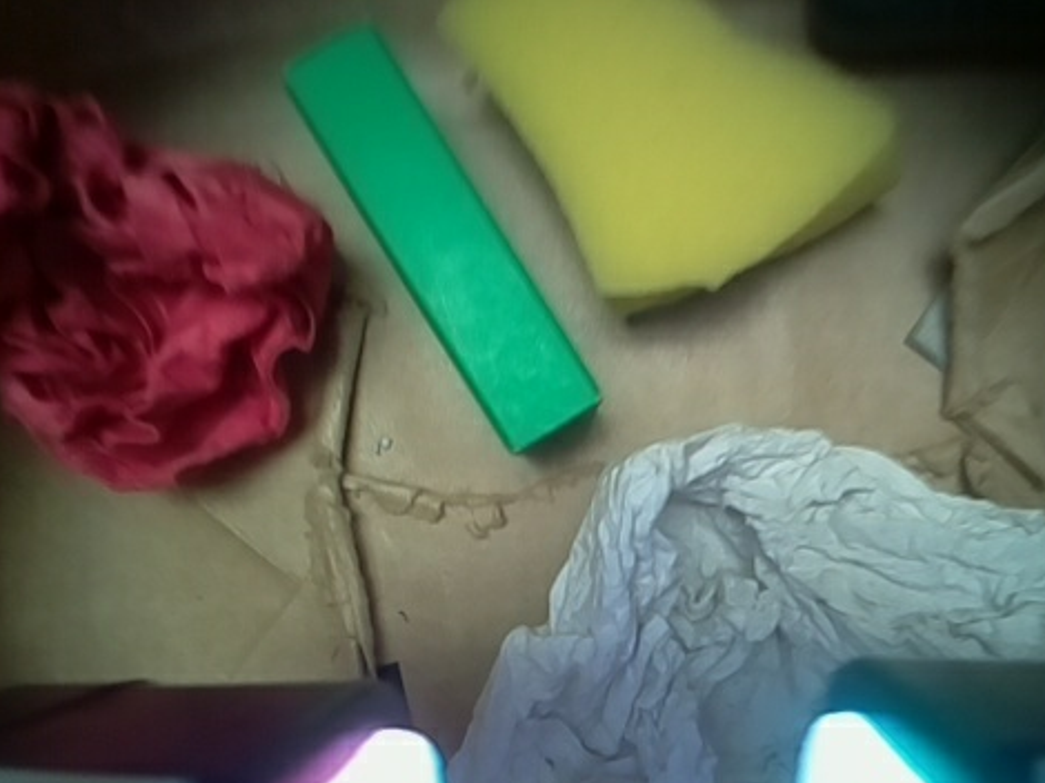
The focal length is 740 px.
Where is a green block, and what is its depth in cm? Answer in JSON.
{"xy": [439, 234], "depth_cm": 9.8}
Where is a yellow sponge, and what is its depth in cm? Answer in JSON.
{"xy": [661, 127], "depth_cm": 9.8}
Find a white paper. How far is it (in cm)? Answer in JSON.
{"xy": [750, 684], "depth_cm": 10.6}
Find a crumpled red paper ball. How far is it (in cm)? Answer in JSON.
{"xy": [116, 283], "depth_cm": 9.7}
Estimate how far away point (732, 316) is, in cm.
12.4
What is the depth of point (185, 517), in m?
0.129
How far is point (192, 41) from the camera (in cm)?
11.9
